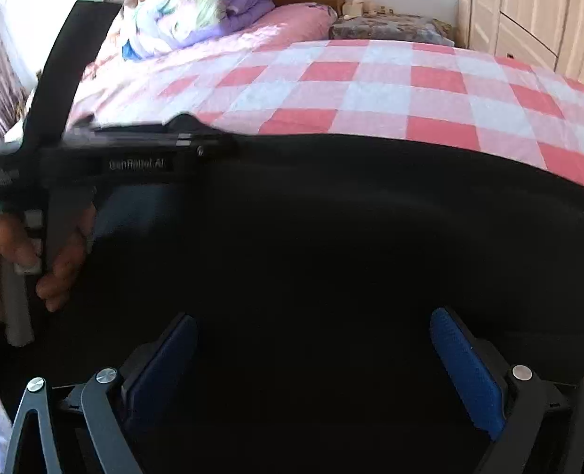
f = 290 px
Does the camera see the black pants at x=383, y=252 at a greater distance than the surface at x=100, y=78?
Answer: nope
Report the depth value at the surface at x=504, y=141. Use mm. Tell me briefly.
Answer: Measured from the camera, the surface at x=504, y=141 is 169 mm away.
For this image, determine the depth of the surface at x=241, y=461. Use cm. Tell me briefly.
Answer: From the lens, the surface at x=241, y=461 is about 9.1 cm away.
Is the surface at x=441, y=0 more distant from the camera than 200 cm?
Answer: nope
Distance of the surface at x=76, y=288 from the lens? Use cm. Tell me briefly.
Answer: From where the picture was taken, the surface at x=76, y=288 is about 15.1 cm away.
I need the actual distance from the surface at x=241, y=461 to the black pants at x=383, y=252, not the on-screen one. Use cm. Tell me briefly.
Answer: The distance from the surface at x=241, y=461 to the black pants at x=383, y=252 is 11.0 cm.
